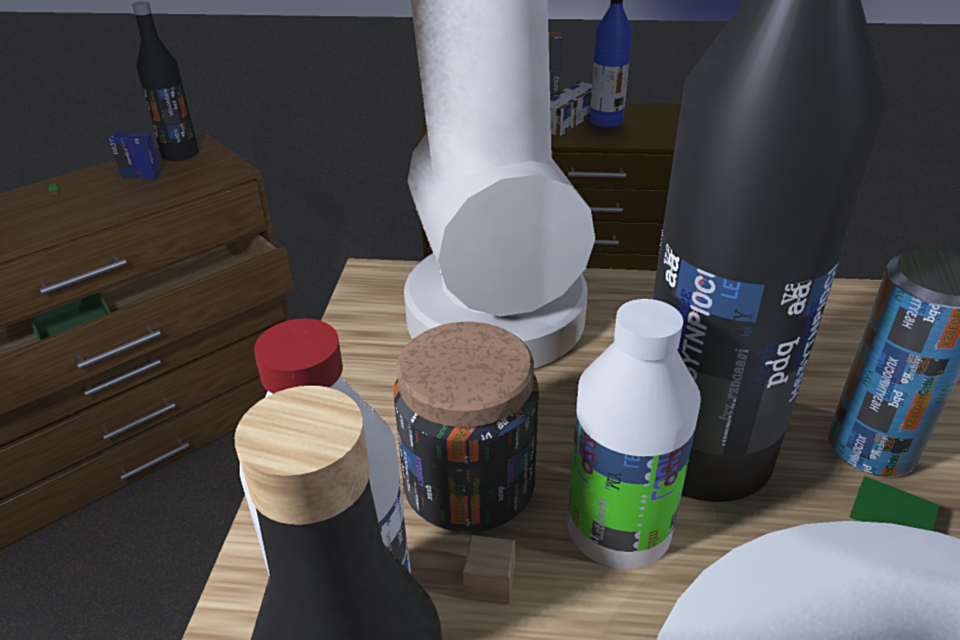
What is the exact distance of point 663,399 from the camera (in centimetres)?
35.7

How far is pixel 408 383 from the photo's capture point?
0.396 meters

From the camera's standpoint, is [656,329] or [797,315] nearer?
[656,329]

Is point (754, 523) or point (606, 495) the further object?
point (754, 523)

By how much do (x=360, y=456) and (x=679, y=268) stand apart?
0.810 ft

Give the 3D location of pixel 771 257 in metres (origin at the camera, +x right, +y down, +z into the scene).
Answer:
(0.134, -0.029, 0.354)

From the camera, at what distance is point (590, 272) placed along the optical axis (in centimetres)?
65.5

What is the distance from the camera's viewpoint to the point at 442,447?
39.5 centimetres

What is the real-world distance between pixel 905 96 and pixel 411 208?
2345mm

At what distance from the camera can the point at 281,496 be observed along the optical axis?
0.578ft

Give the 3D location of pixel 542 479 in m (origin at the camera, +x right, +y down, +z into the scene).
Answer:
(0.038, 0.098, 0.472)

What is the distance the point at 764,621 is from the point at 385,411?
0.863ft

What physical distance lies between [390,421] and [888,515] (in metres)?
0.303

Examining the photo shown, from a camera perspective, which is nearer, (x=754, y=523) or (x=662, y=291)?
(x=662, y=291)

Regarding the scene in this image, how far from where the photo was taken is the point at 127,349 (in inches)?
56.24

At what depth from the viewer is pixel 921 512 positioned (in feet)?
1.417

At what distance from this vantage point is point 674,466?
1.241 ft
